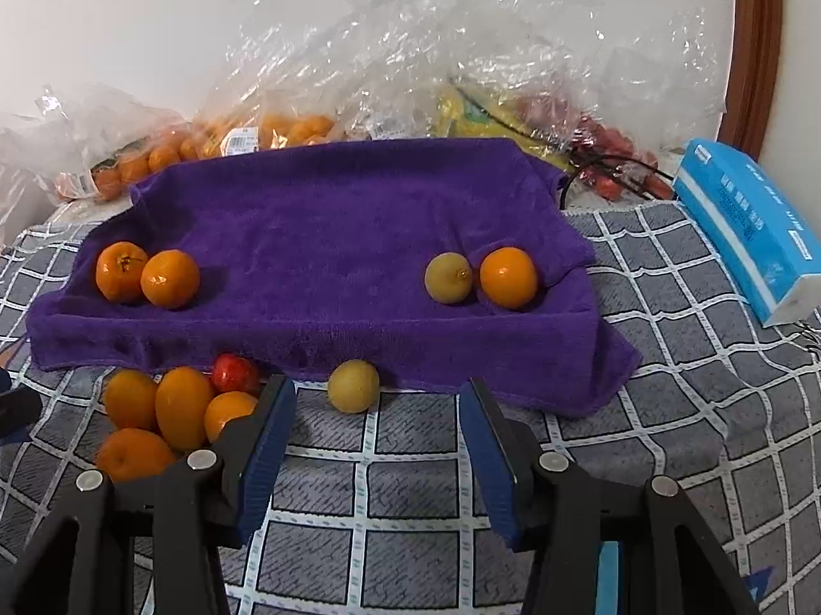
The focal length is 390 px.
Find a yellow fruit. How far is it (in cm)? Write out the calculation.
Location: (352, 386)
Edges: (326, 389), (380, 384)
Apparent size = √((380 - 326)² + (389 - 384)²) = 54 px
Actual size ≈ 2.5 cm
Distance from the camera = focal length × actual size / apparent size = 390 × 2.5 / 54 = 18.1 cm
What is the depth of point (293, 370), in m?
0.191
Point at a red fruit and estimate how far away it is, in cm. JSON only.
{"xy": [235, 372], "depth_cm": 17.8}
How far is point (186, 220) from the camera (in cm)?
31.9
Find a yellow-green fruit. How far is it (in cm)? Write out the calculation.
Location: (447, 277)
Edges: (444, 252), (453, 304)
Apparent size = √((453 - 444)² + (304 - 252)²) = 53 px
Actual size ≈ 2.9 cm
Distance from the camera = focal length × actual size / apparent size = 390 × 2.9 / 53 = 21.3 cm
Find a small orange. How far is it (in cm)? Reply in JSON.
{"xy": [508, 277], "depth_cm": 19.9}
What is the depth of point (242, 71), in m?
0.360
